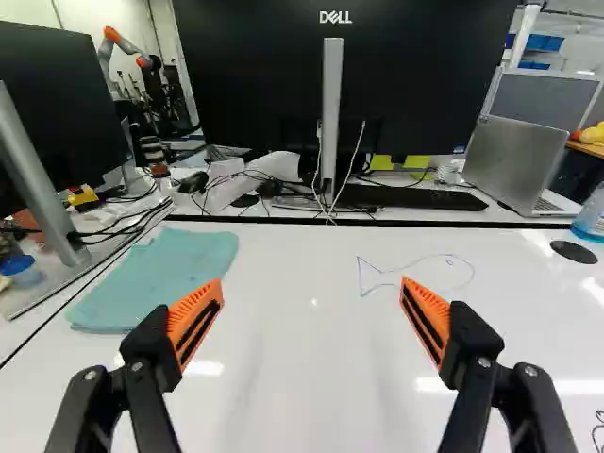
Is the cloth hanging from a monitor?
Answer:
No, the cloth is lying on the table.
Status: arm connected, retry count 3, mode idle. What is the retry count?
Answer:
It is 3.
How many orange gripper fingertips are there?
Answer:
Two.
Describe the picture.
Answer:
Two black grippers with orange tips reach over a glossy white table with a folded cloth and a line drawing of a fish, with monitors and a laptop behind.
Let me know the depth of the white table at [311, 378]. I need it in centimeters. Roughly is fine.
Answer:
I'd say 29 centimeters.
